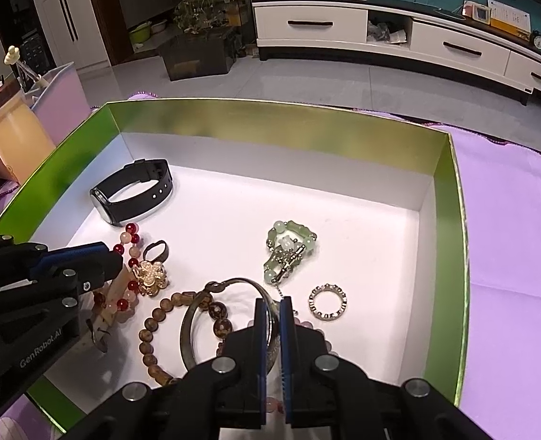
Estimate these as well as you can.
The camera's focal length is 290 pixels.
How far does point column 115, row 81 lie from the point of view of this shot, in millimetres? about 1770 mm
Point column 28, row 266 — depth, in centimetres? about 11.6 cm
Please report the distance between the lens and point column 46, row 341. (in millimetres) about 78 mm
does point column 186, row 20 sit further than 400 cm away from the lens no
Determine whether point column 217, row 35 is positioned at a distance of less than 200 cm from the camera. yes
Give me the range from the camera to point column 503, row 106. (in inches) about 46.0 in
